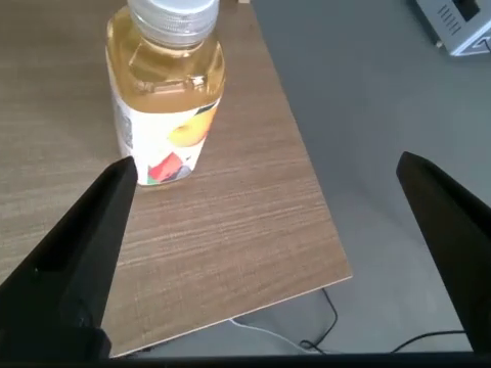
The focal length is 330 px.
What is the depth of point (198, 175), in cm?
30.1
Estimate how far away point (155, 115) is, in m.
0.176
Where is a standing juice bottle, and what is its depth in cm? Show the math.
Location: (164, 112)
Opposite edges: (113, 96), (224, 84)
Span in the image = √((224 − 113)² + (96 − 84)²) = 112 px
Real span ≈ 5.9 cm
Distance from the camera = focal length × real span ÷ span in the image = 330 × 5.9 ÷ 112 = 17.4 cm
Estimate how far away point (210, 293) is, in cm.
26.6
